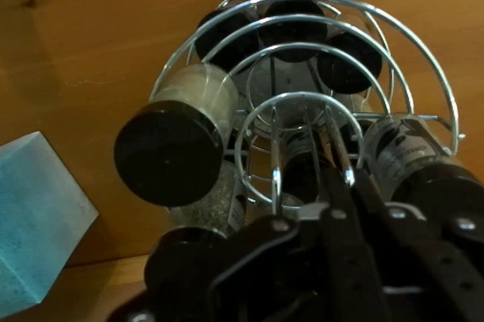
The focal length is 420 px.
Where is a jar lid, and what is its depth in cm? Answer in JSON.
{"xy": [167, 149], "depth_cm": 18.3}
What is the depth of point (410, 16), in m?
0.360
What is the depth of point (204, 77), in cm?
21.9
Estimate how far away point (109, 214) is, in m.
0.435
